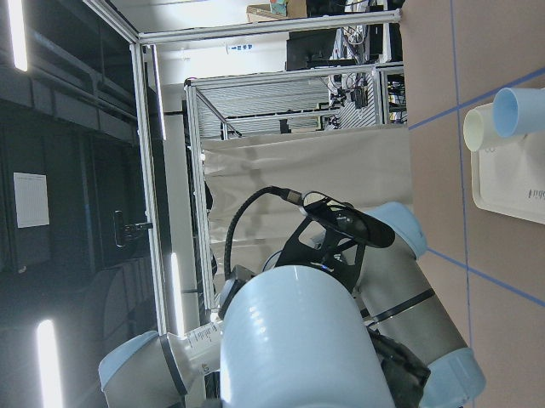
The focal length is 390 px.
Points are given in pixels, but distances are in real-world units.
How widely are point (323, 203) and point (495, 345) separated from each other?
2.506 feet

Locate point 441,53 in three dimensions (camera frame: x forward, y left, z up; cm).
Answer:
(103.8, -44.3, 39.4)

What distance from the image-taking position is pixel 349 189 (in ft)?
6.441

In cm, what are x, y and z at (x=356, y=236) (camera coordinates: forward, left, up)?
(34.3, -7.2, -3.0)

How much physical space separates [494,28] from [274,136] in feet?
4.145

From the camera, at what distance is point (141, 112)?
4.478ft

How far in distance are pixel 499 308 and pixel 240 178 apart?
1361 mm

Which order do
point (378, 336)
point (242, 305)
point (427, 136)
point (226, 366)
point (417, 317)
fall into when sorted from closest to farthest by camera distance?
point (226, 366) → point (242, 305) → point (378, 336) → point (417, 317) → point (427, 136)

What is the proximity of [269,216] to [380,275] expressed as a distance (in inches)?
61.79

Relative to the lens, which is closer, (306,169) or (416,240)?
(416,240)

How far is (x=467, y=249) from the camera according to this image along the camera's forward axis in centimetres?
98.1

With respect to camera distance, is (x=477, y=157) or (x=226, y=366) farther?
(x=477, y=157)

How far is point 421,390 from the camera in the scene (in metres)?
0.289

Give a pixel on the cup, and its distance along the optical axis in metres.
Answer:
[509,113], 0.631 metres

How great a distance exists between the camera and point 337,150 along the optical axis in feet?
6.353

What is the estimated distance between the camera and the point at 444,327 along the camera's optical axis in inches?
16.45

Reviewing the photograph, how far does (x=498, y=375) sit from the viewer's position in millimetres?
869

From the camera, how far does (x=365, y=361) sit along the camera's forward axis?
201 millimetres
